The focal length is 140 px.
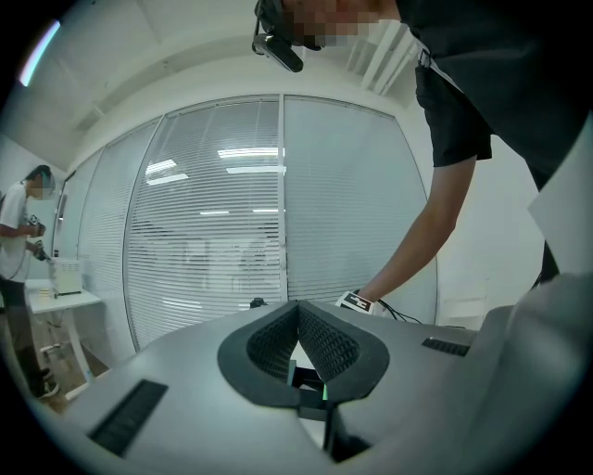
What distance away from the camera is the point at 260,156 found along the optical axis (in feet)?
2.472

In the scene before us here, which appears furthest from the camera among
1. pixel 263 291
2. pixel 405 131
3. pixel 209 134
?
pixel 405 131

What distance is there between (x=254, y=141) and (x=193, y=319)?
1076 millimetres

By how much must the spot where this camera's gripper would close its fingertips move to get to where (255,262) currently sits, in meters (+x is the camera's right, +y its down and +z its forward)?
(-0.201, 0.070, 0.533)

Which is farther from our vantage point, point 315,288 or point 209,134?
point 209,134

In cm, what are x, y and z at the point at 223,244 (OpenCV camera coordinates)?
(-35.5, 4.1, 64.3)

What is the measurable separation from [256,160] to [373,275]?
3.023ft

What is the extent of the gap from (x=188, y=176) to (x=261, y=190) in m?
0.478

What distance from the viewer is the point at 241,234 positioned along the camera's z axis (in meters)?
0.662

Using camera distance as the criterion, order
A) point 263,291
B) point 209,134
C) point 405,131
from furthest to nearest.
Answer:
1. point 405,131
2. point 209,134
3. point 263,291

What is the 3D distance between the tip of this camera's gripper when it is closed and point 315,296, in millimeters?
582

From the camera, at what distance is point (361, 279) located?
0.664m

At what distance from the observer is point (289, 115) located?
83.3 cm

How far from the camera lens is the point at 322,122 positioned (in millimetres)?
840

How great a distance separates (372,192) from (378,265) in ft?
1.410

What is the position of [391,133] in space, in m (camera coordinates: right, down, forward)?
(0.811, -0.876, 0.892)

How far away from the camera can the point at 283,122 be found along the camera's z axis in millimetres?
816

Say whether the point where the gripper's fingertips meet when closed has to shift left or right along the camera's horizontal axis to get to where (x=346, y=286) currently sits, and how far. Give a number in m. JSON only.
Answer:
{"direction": "right", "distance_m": 0.241}

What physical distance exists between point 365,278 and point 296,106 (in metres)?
1.302

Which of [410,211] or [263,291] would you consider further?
[410,211]

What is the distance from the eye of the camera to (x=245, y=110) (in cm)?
81.8

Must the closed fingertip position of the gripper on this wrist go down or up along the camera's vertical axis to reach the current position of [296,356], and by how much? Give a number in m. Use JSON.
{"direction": "down", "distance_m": 0.354}

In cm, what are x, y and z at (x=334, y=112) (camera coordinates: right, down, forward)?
(30.0, -97.6, 87.4)

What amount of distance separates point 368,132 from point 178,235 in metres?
1.447

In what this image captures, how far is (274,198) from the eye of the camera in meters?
0.710

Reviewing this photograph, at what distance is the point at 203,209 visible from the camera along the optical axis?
662 mm
